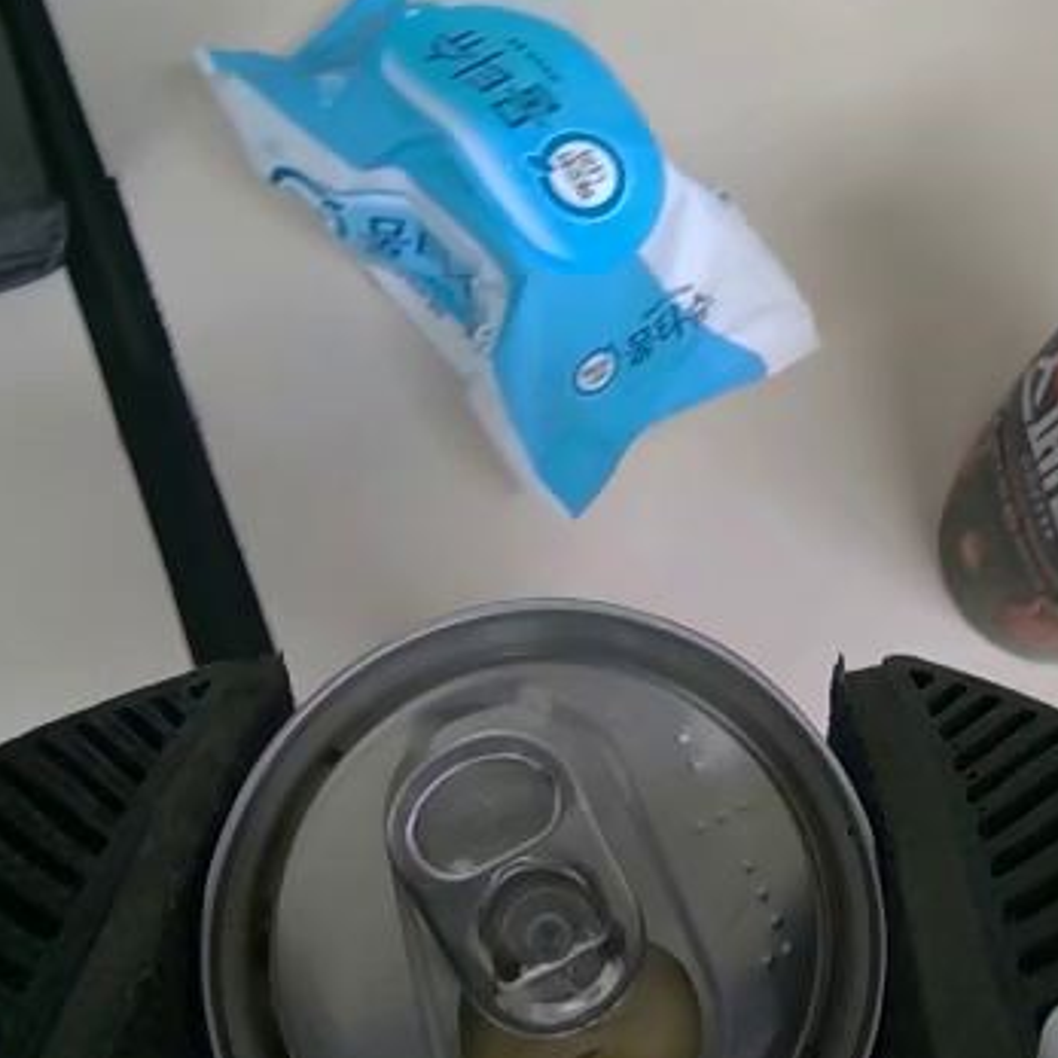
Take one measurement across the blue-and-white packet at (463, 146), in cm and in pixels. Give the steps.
Actual span ≈ 12.8 cm
Edge pixels: (353, 2), (669, 413)
Apparent span = √((669 − 353)² + (413 − 2)²) = 518 px
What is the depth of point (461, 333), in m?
0.299
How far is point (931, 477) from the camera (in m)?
0.311
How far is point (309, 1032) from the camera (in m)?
0.094
